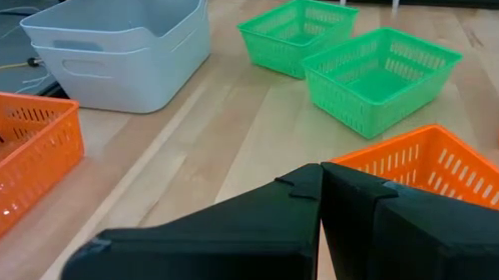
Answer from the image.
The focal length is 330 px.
If one sentence says the orange basket at column 23, row 127 is not left of centre and another says the orange basket at column 23, row 127 is not right of centre, which sentence is wrong, the second or the first? -> The first.
To bring the green basket at column 380, row 75 to the middle of the view, should the viewport pan left or right? -> Right.
